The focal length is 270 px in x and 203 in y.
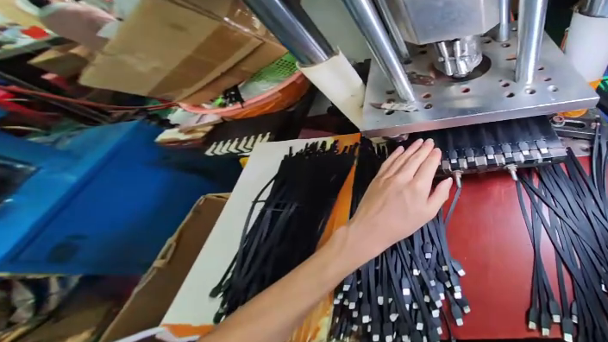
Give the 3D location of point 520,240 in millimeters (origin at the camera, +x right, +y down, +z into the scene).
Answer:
(270, 132, 311)

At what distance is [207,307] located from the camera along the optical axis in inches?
20.75

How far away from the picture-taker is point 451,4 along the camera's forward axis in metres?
0.187

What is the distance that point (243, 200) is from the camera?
60.0cm

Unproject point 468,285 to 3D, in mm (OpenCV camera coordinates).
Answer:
(194, 191, 327)

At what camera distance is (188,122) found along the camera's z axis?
918 millimetres

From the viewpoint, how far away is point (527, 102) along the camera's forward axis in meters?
0.237

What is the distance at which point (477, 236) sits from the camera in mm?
348

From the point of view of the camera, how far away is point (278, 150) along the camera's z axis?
668 millimetres

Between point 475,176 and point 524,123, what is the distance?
145mm

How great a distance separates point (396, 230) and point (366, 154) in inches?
10.78

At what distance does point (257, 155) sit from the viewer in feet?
2.240

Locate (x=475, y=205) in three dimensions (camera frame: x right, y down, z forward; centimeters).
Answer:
(24.4, 7.9, 36.8)

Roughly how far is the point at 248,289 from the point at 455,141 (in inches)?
14.12

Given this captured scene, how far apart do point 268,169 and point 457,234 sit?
39.9cm

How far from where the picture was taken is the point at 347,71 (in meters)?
0.379
